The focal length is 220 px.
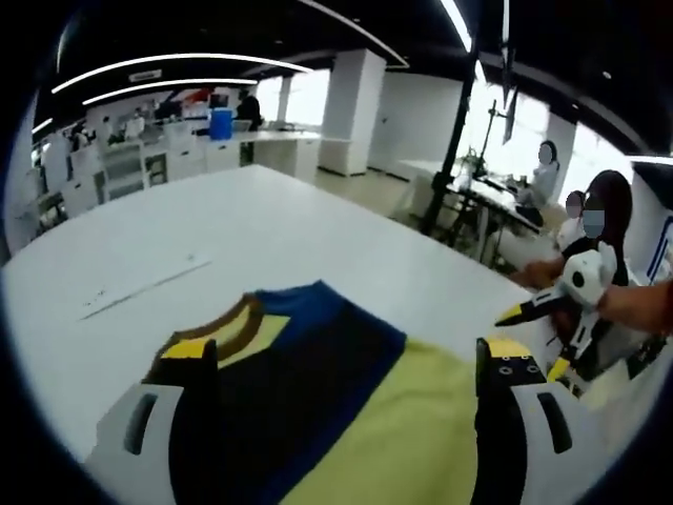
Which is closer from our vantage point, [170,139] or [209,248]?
[209,248]

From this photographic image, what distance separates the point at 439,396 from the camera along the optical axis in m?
0.197

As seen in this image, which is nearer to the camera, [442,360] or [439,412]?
[439,412]

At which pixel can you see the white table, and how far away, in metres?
[262, 226], 0.456 metres

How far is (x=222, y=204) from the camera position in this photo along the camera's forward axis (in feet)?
1.710

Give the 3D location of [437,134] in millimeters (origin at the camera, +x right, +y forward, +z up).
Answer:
(1797, 3678, 2244)

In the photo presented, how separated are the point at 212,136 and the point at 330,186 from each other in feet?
6.162

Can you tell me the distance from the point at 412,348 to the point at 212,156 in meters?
2.266

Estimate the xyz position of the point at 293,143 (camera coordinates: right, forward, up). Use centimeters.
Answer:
(-65.4, 256.2, 134.1)

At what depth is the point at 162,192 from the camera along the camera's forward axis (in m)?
0.550

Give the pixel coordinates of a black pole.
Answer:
[451,137]

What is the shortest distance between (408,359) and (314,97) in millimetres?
5541

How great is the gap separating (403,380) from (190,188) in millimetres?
773

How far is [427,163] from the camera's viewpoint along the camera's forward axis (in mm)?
2228

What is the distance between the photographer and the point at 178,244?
1.135 ft

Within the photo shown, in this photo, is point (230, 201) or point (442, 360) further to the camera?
point (230, 201)

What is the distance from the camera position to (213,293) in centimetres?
27.5

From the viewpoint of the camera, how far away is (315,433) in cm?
14.9

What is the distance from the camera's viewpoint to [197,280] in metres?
0.286
